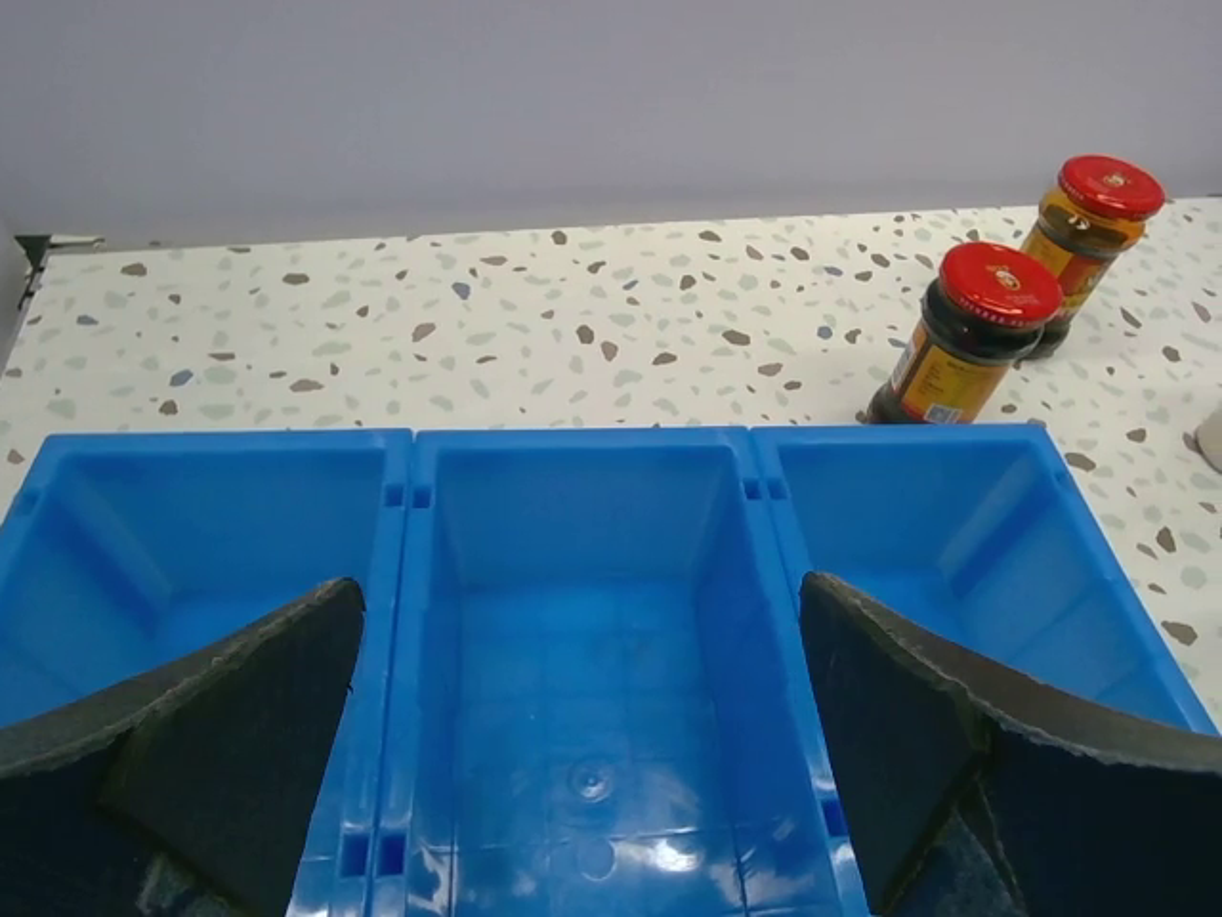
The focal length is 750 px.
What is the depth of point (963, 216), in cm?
69.3
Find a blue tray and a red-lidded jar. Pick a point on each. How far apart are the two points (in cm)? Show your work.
Blue tray: pixel (579, 730), depth ≈ 36.2 cm
Red-lidded jar: pixel (990, 300), depth ≈ 39.1 cm
Difference across the image ≈ 30.5 cm
Depth difference = 39.1 − 36.2 = 2.9 cm
Straight-line distance = √(difference across the image² + depth difference²) = √(30.5² + 2.9²) = 30.6 cm
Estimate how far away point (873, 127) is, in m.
0.641
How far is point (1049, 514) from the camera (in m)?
0.348
